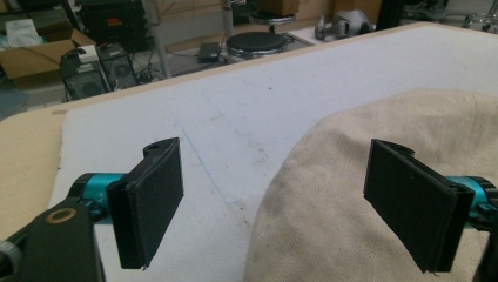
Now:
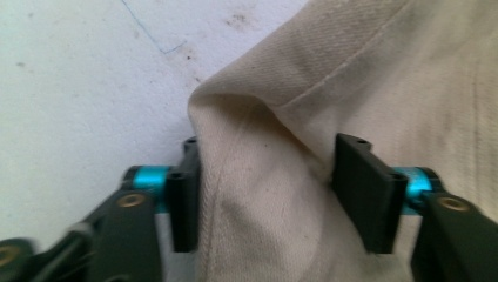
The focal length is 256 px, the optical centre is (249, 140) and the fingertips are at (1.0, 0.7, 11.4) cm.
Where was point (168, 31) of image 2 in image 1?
[231, 192]
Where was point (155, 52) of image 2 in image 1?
[222, 203]
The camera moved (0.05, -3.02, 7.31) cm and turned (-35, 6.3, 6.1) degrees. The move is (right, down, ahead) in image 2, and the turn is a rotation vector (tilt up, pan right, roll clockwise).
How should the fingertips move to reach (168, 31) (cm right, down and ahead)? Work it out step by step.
Match in image 1: (231, 192)
Lens distortion: small
Without the rotation = (231, 192) rotated by (35, -6.3, -6.1) degrees = (196, 32)
Parallax in x = 196 - 168 = 28 px
Pixels from centre = 196 - 249 = -53 px
Depth = (focal length × move right - pixels from centre × move ahead) / parallax = (256 × 0.05 - (-53) × 7.31) / 28 = (12.8 - (-387.43)) / 28 = 400.23 / 28 = 14.3 cm
Right of the camera = (x - centre x) × depth / focal length = (168 - 249) × 14.3 / 256 = -4.5 cm
Down from the camera = (y - centre y) × depth / focal length = (31 - 140) × 14.3 / 256 = -6.1 cm
Offset = (right, down, depth) - fingertips = (-4.5, -6.1, 14.3) - (1.0, 0.7, 11.4) = (-5.5, -6.8, 2.9) cm
If I closed now, would that point be between the fingertips? no
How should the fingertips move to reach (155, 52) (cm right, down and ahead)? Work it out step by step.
Match in image 1: (222, 203)
Lens distortion: small
Without the rotation = (222, 203) rotated by (35, -6.3, -6.1) degrees = (189, 45)
Parallax in x = 189 - 155 = 34 px
Pixels from centre = 189 - 249 = -60 px
Depth = (focal length × move right - pixels from centre × move ahead) / parallax = (256 × 0.05 - (-60) × 7.31) / 34 = (12.8 - (-438.6)) / 34 = 451.4 / 34 = 13.3 cm
Right of the camera = (x - centre x) × depth / focal length = (155 - 249) × 13.3 / 256 = -4.9 cm
Down from the camera = (y - centre y) × depth / focal length = (52 - 140) × 13.3 / 256 = -4.6 cm
Offset = (right, down, depth) - fingertips = (-4.9, -4.6, 13.3) - (1.0, 0.7, 11.4) = (-5.9, -5.3, 1.9) cm
If I closed now, would that point be between the fingertips? no
